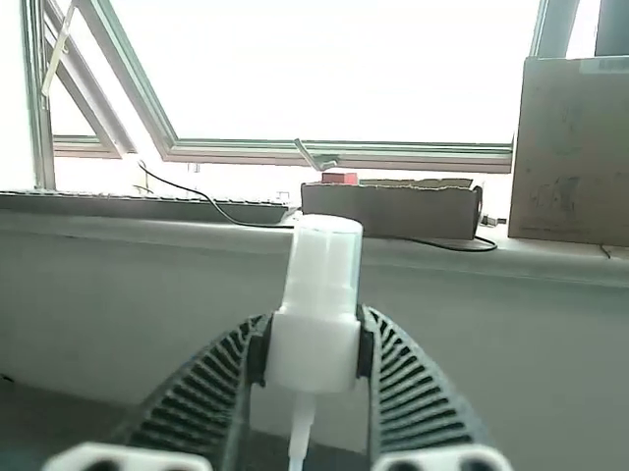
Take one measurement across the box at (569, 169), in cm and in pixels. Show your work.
Actual size: about 17.9 cm
Edge pixels: (569, 60), (569, 240)
Size in the image = 240 - 60 = 180 px
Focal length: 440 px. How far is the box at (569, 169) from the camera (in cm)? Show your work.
Depth = focal length * actual size / size in the image = 440 * 17.9 / 180 = 43.8 cm
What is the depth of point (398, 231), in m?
0.442
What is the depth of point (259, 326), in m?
0.121
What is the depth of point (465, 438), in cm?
8.1
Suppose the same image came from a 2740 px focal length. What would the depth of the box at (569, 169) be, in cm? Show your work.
Depth = focal length * actual size / size in the image = 2740 * 17.9 / 180 = 272.5 cm
